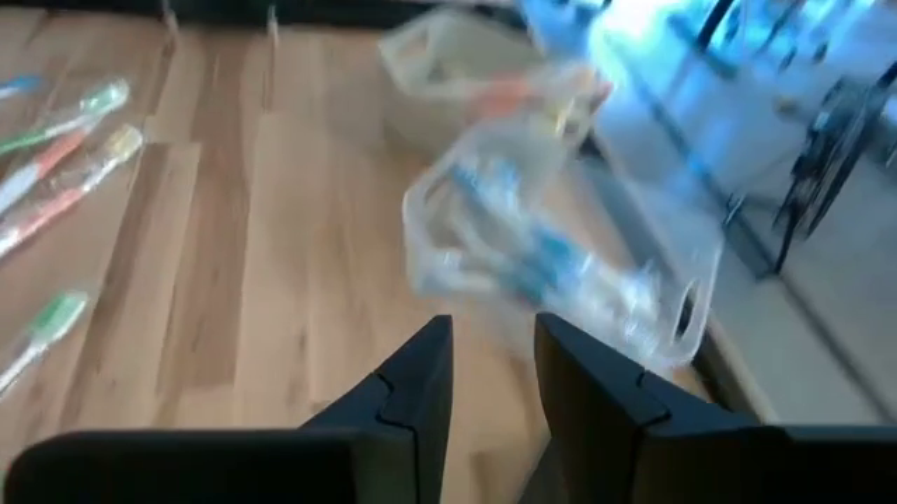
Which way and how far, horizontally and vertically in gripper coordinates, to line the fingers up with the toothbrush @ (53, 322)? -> left 25 centimetres, then down 8 centimetres
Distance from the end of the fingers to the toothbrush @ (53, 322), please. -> 30 centimetres
